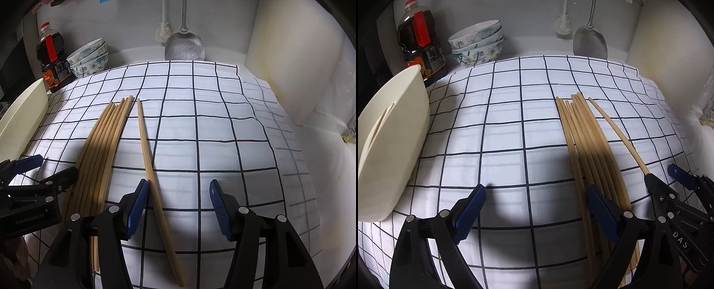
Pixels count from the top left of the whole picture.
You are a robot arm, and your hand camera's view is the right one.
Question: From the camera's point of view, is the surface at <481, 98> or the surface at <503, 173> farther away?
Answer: The surface at <481, 98> is the farther one.

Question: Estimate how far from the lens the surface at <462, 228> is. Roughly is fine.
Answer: Estimated at 7 cm.

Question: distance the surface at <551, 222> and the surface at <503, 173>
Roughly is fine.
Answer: I'd say 6 cm.

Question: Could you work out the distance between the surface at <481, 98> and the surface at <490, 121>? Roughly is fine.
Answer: I get 5 cm.

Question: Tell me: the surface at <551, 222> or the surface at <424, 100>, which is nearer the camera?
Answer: The surface at <551, 222> is in front.

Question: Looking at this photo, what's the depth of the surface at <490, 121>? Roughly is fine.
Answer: That's 16 cm.

